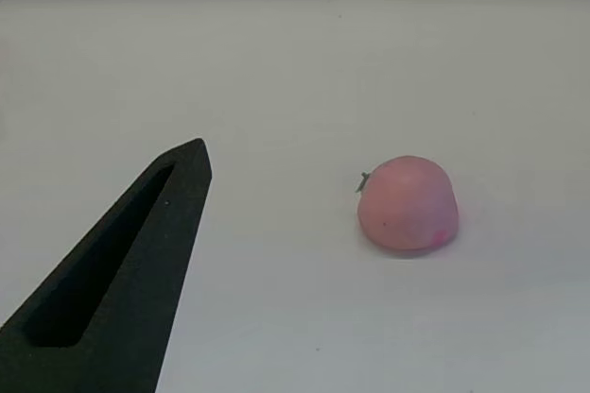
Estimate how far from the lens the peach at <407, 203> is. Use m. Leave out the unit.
0.345
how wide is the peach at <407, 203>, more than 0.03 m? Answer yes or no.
Yes
